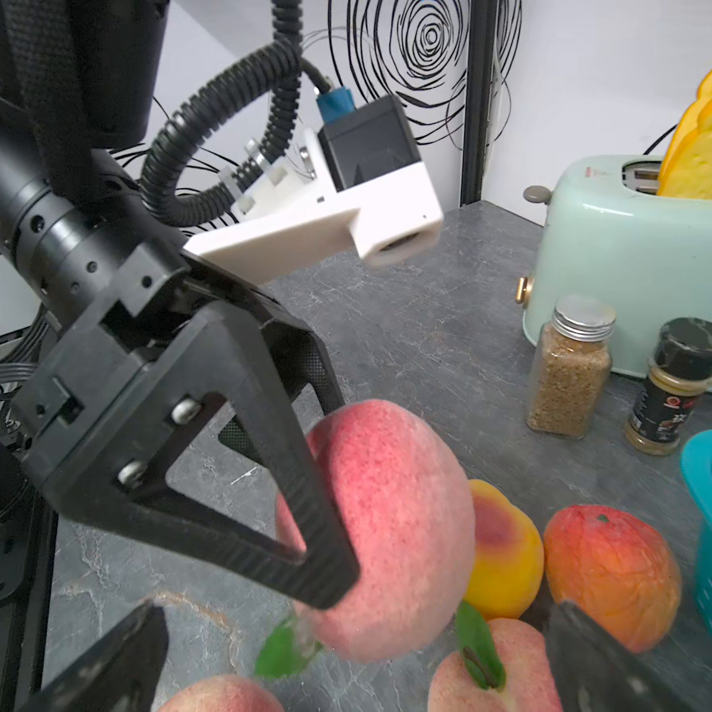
* **the jar @ (571, 366) longest dimension (cm):** 11.4
* **the ribbed metal lid @ (583, 317) observed depth (cm):** 29.4
